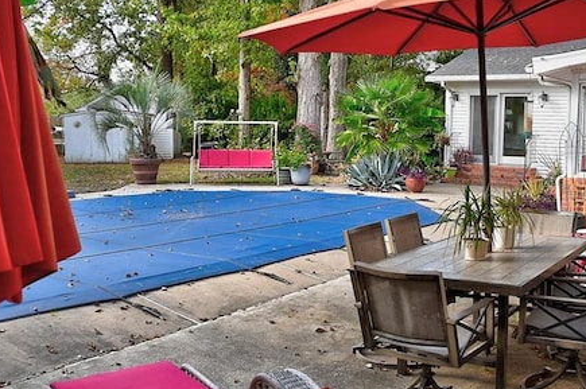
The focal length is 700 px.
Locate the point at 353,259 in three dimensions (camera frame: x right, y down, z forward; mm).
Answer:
(411, 439, 4717)

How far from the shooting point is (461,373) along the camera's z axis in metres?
4.71

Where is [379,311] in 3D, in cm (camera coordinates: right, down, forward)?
(48, 66, 390)

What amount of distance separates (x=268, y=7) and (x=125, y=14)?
883 cm

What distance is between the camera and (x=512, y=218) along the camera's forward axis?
513 centimetres

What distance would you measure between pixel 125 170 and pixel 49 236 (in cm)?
1822

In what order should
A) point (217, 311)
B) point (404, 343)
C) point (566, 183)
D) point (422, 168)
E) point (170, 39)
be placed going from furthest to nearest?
1. point (170, 39)
2. point (422, 168)
3. point (566, 183)
4. point (217, 311)
5. point (404, 343)

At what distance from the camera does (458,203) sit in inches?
198

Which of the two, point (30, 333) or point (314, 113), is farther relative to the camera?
point (314, 113)

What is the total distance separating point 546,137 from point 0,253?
16.2 meters

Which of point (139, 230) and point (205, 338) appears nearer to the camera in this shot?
point (205, 338)

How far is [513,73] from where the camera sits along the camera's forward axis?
16.4 metres

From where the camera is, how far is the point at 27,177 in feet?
6.18

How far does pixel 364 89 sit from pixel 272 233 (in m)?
7.24

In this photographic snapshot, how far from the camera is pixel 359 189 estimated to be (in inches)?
614

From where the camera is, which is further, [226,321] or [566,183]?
[566,183]

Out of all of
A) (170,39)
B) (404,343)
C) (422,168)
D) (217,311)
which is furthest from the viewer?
(170,39)

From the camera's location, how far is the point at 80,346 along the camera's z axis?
5.22m

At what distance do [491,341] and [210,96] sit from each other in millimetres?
21922

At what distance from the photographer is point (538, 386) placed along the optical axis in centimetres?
428

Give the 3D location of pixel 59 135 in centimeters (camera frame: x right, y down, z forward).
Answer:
(-782, -198, 2350)

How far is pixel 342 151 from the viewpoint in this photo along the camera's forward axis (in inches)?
774

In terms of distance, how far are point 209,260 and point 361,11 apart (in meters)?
4.42
